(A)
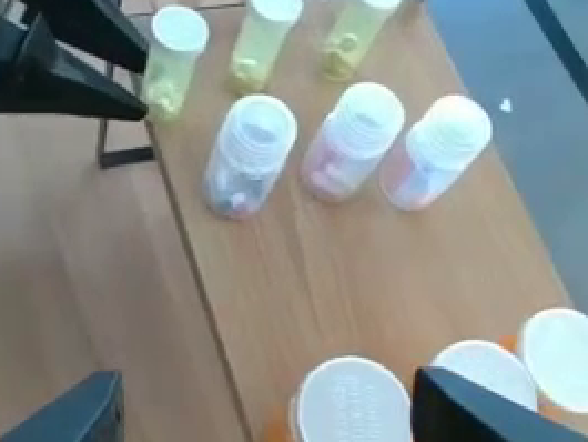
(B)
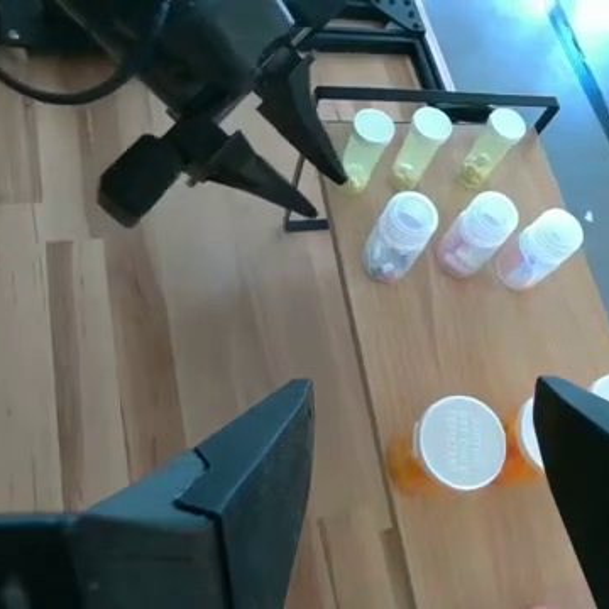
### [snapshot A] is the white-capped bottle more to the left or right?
right

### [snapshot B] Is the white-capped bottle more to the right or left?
right

